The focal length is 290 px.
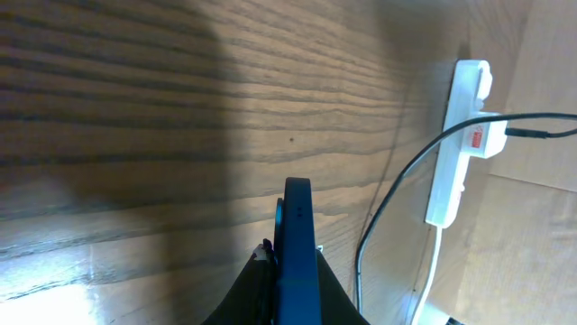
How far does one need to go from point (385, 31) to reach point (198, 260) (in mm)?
191

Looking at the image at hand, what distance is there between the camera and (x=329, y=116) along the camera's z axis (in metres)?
0.18

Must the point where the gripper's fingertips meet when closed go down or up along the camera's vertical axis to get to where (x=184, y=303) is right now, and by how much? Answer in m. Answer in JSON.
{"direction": "down", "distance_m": 0.030}

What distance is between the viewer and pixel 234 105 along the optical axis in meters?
0.13

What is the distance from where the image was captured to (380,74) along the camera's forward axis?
21.7 centimetres

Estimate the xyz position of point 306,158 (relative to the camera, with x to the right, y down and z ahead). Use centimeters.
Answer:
(0.9, -0.3, 17.3)

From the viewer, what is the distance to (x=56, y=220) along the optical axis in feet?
0.29

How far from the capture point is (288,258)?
0.07 m

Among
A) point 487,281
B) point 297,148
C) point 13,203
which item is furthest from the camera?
point 487,281

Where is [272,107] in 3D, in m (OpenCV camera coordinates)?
(-0.009, -0.027, 0.145)

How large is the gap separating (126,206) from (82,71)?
46mm

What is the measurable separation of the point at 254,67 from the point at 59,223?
0.09 m

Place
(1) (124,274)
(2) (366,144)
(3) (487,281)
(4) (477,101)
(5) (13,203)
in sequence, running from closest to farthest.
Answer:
(5) (13,203)
(1) (124,274)
(2) (366,144)
(4) (477,101)
(3) (487,281)

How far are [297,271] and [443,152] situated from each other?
1.135ft

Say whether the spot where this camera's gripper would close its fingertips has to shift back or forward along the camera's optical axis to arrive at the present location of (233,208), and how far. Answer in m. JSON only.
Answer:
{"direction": "forward", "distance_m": 0.046}

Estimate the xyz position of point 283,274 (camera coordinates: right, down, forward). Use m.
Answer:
(-0.002, 0.024, 0.064)

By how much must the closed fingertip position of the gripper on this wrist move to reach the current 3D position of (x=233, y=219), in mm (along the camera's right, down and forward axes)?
(-27, -6, 47)

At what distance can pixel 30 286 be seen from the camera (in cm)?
8.8

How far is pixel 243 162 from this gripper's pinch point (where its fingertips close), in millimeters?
60

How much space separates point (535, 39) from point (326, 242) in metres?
0.71

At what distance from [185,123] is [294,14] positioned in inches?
3.01

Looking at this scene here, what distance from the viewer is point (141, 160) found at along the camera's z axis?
4.11 inches

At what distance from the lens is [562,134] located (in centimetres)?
58.1

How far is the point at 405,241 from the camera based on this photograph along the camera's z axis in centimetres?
34.7

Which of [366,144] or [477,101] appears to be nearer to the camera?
[366,144]

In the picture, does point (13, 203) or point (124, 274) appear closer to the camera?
point (13, 203)

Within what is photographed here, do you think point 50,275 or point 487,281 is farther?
point 487,281
